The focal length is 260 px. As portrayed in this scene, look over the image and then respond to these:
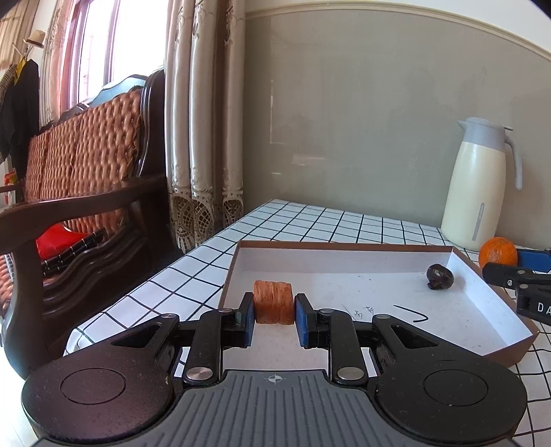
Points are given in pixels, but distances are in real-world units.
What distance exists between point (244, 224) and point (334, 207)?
26.7cm

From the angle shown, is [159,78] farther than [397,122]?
Yes

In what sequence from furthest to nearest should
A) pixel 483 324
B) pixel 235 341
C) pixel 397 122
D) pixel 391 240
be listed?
pixel 397 122 > pixel 391 240 > pixel 483 324 > pixel 235 341

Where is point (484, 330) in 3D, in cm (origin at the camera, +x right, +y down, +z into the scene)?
(26.0, 11.6, 22.6)

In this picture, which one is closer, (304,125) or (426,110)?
(426,110)

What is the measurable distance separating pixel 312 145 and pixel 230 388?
2.112 feet

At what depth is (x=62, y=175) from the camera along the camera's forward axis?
0.863m

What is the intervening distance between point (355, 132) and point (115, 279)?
2.389 feet

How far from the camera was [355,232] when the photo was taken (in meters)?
0.500

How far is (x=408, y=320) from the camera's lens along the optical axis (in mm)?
259

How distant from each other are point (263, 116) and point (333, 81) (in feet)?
0.696

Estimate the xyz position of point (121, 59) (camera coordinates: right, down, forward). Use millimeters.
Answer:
(-808, -939, 924)

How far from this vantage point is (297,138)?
63.5 centimetres

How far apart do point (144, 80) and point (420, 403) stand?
91.9cm

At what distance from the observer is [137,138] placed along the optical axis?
64.3 cm

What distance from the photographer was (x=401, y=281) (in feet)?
1.084

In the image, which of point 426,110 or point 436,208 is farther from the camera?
point 436,208

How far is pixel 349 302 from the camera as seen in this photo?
29.3 centimetres

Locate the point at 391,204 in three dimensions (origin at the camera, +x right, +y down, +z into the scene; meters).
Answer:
(0.290, -0.085, 0.599)

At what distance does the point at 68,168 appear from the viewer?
2.745 feet

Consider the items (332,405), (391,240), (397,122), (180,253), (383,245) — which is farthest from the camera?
(180,253)

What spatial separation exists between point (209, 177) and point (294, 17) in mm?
509

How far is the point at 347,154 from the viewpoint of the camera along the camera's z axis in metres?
0.601
